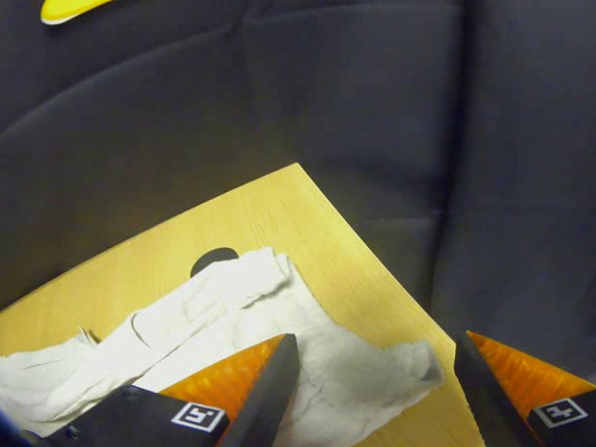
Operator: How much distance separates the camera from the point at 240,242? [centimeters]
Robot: 30.4 cm or so.
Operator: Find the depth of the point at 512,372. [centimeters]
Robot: Approximately 8.0 cm.
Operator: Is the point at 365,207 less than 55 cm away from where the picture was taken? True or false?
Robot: true
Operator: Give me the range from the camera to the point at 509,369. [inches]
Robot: Close to 3.2 in.
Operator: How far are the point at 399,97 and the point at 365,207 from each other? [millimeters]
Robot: That's roughly 179 mm.
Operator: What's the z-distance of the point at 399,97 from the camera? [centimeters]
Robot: The camera is 32.2 cm from the point at 399,97.
